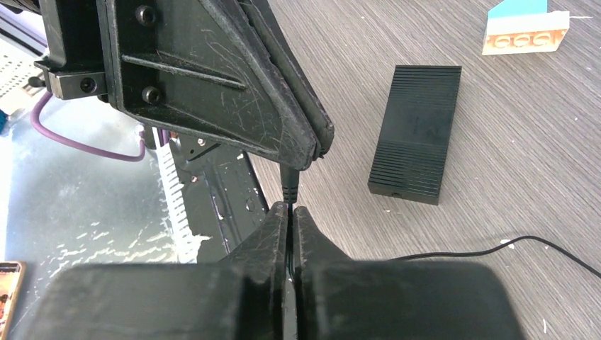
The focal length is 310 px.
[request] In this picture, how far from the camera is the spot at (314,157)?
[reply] approximately 11.4cm
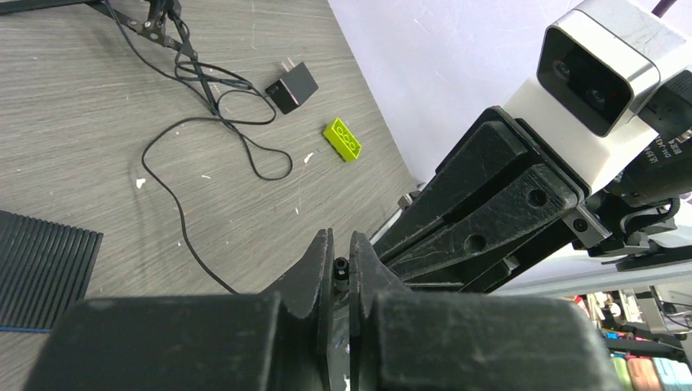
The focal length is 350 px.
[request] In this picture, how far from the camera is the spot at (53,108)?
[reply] approximately 27.0cm
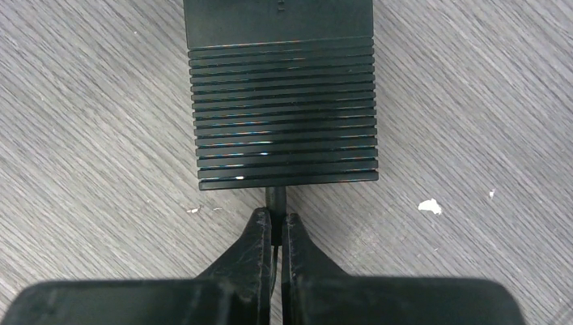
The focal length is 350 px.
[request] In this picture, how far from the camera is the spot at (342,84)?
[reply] approximately 12.2cm
